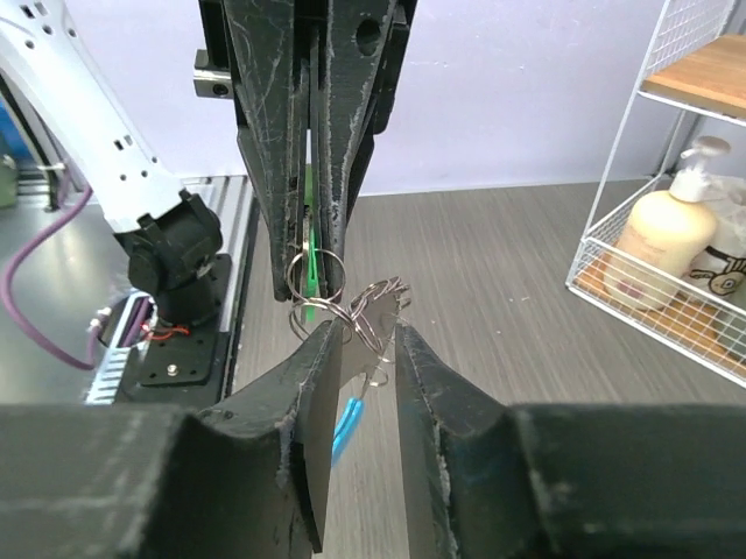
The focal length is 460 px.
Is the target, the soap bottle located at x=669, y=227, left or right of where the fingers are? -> right
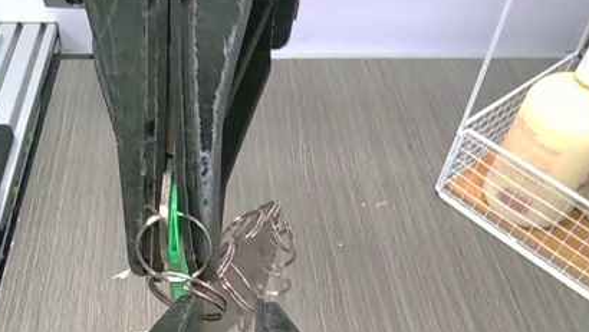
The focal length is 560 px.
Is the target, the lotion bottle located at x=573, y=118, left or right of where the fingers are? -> right
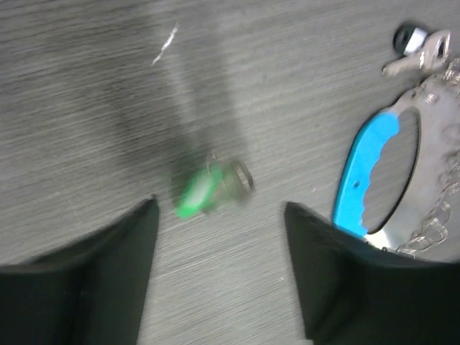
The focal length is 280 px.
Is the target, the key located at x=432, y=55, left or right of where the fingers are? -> right
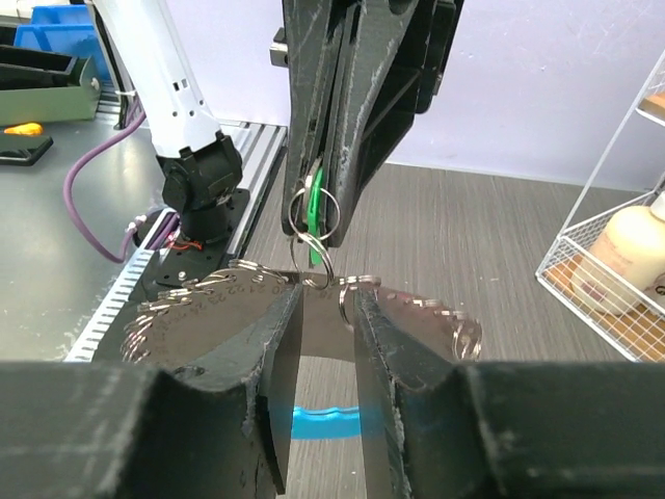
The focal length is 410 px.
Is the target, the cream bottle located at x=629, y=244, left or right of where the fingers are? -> right
